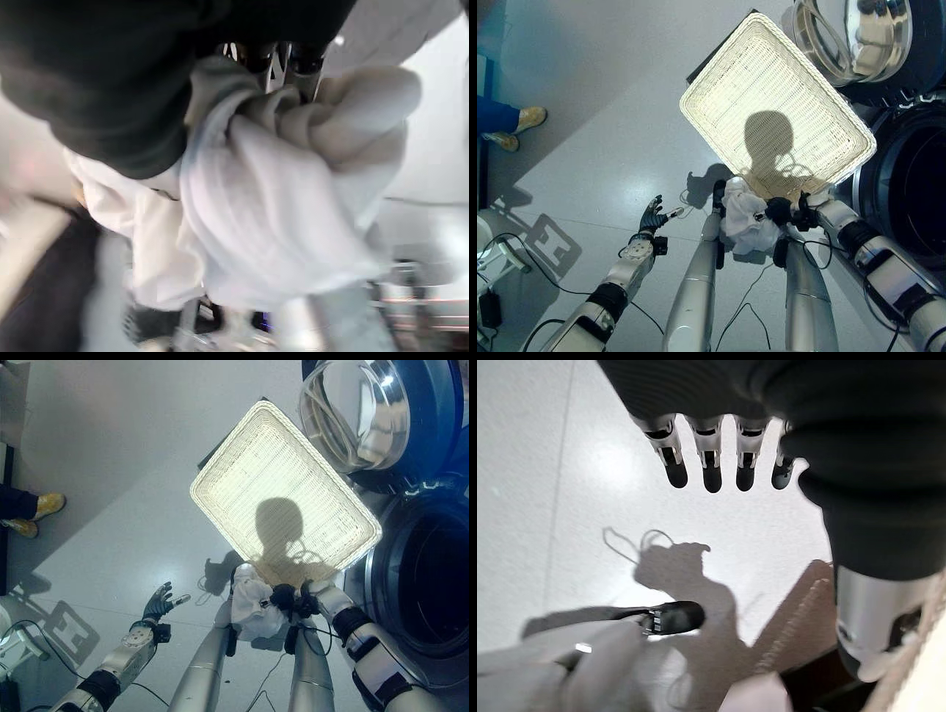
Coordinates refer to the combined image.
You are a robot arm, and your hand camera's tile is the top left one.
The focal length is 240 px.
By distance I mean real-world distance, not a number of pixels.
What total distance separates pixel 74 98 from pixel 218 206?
0.188 feet

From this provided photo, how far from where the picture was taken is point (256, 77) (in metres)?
0.138

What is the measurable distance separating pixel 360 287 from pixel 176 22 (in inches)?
10.15

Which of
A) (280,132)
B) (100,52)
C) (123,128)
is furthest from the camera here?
(280,132)

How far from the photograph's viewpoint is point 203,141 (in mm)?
97

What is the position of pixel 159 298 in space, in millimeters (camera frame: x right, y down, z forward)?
(-38, 63, 120)

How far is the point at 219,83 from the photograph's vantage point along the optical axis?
0.339 ft

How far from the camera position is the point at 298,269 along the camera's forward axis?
0.092m

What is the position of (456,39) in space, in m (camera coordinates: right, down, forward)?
(0.346, -0.212, 0.404)

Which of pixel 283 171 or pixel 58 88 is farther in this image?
pixel 283 171

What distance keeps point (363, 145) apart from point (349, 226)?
0.033 m

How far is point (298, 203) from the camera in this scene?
3.47 inches

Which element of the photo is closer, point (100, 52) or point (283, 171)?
point (100, 52)

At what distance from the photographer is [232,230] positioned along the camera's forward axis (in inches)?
3.68

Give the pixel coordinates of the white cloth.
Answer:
(285, 199)

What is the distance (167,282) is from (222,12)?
0.370 ft

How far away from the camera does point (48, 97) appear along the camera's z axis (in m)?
0.063

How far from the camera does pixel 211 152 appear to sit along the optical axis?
3.80 inches
